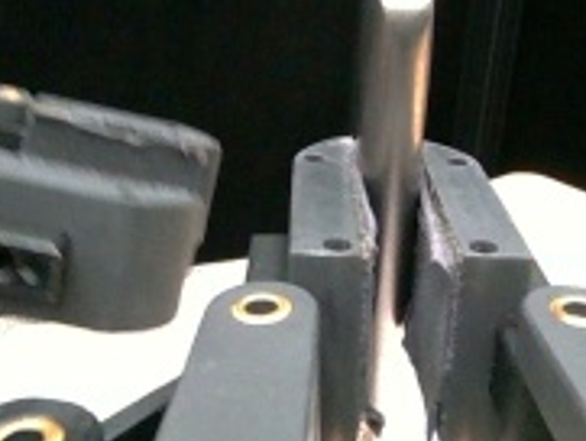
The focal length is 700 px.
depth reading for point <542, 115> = 1.4m
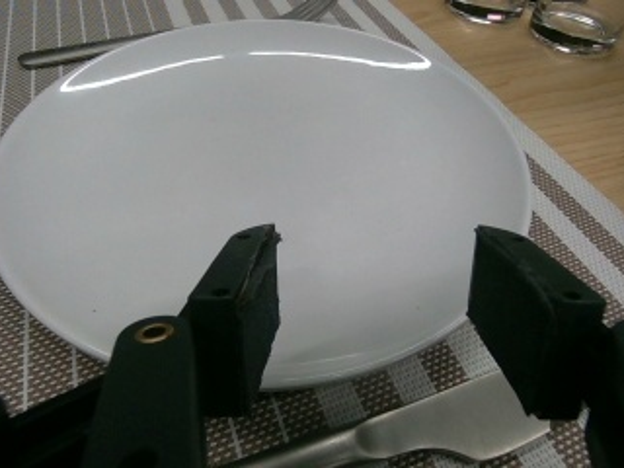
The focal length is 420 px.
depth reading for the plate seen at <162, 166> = 0.2m
